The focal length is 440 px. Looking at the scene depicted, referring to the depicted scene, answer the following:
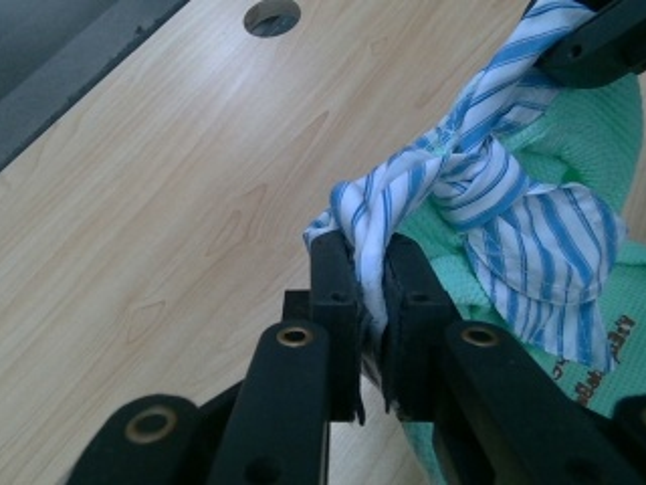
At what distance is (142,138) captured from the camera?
1.060 ft

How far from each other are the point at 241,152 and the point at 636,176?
9.80 inches

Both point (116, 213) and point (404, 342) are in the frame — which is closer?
point (404, 342)

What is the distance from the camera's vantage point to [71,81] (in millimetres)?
1150

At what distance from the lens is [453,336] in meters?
0.069

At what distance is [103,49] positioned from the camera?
1.189 metres

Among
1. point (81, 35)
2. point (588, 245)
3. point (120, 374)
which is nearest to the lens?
point (588, 245)

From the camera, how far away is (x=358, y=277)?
0.090m

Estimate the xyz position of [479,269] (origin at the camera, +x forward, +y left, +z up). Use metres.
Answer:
(0.116, -0.041, -0.007)

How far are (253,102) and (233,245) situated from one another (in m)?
0.117

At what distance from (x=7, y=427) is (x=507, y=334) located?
285mm

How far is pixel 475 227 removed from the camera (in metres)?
0.109

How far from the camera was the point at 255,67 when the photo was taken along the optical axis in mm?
340

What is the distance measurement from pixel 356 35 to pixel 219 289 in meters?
0.224

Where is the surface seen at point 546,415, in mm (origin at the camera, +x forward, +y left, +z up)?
(53, -27, -21)

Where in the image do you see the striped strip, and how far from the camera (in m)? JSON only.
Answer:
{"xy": [481, 190], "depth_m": 0.100}

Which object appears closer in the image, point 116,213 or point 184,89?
point 116,213

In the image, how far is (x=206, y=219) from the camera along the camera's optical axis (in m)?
0.286
